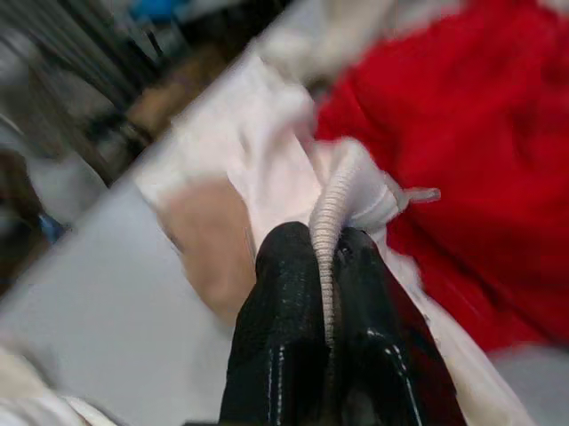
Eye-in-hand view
The surface at (554,314) lies at roughly fourteen centimetres from the camera.
The actual distance between the surface at (468,29) and the surface at (458,150) is close to eleven centimetres.
Comparing the surface at (468,29) and the surface at (367,20), the more distant object is the surface at (367,20).
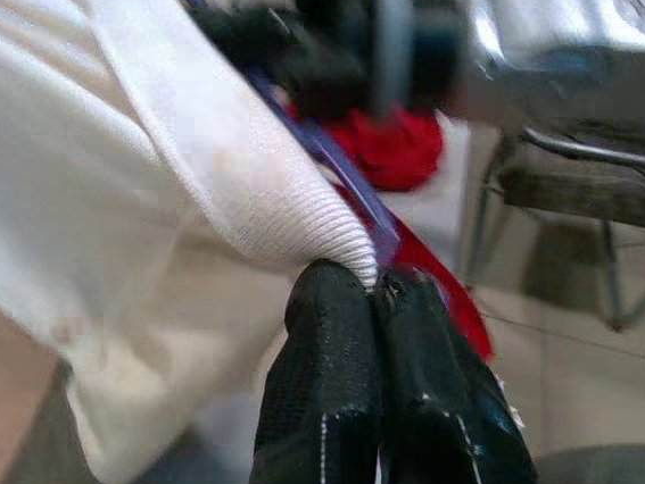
The surface at (553,170) lies at roughly ninety centimetres from the camera.
The actual distance between the surface at (459,34) and the surface at (141,92) is close to twelve centimetres.
Comparing the surface at (552,110) and the surface at (596,5), the more distant object is the surface at (552,110).
